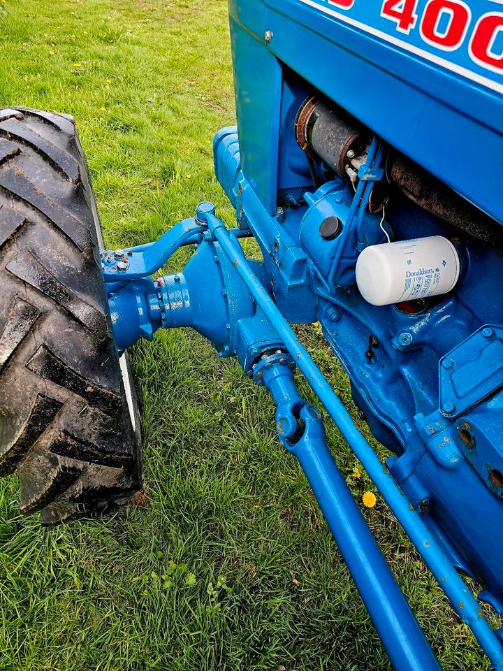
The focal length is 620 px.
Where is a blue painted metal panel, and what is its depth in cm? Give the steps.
Pixel: (257, 111)
Opposite edges: (235, 20), (270, 213)
Size in the image = sqrt((270 - 235)^2 + (213 - 20)^2) = 196 px
Physical size ≈ 39.0 cm
Distance = focal length * physical size / size in the image = 620 * 39.0 / 196 = 123.4 cm
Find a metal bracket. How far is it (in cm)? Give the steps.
Pixel: (149, 252)
Opposite edges: (103, 276), (205, 226)
Size in the image = sqrt((205 - 103)^2 + (276 - 226)^2) = 114 px
Physical size ≈ 23.7 cm
Distance = focal length * physical size / size in the image = 620 * 23.7 / 114 = 128.9 cm
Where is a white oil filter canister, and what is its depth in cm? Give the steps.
Pixel: (407, 270)
Opposite edges: (356, 279), (458, 261)
Size in the image = sqrt((458 - 356)^2 + (279 - 261)^2) = 104 px
Physical size ≈ 15.0 cm
Distance = focal length * physical size / size in the image = 620 * 15.0 / 104 = 89.4 cm
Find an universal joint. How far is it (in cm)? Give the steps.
Pixel: (288, 401)
Opposite edges: (266, 352), (307, 441)
Size in the image = sqrt((307 - 266)^2 + (441 - 352)^2) = 98 px
Physical size ≈ 17.7 cm
Distance = focal length * physical size / size in the image = 620 * 17.7 / 98 = 112.0 cm
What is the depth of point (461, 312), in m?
0.96
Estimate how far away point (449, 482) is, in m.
0.89
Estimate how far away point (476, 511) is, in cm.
86.1
